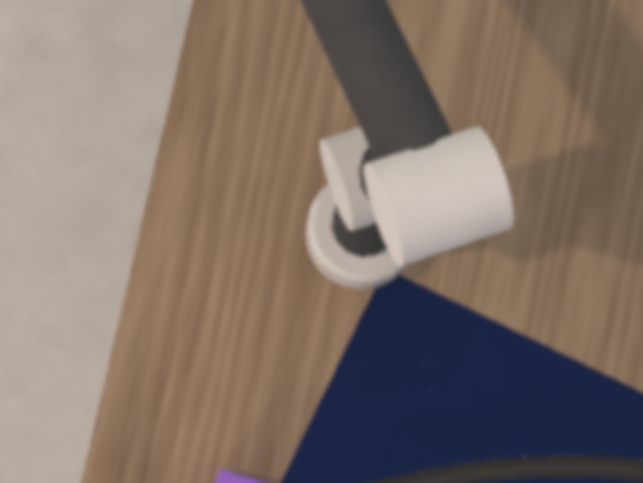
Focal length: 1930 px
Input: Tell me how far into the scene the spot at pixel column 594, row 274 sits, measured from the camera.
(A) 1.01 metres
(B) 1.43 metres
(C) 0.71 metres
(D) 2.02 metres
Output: B
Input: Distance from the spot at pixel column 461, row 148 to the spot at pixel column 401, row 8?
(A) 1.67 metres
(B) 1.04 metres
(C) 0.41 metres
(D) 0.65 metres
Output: C
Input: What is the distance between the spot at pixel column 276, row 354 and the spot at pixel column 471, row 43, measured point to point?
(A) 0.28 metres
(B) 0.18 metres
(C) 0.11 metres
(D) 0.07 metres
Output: A
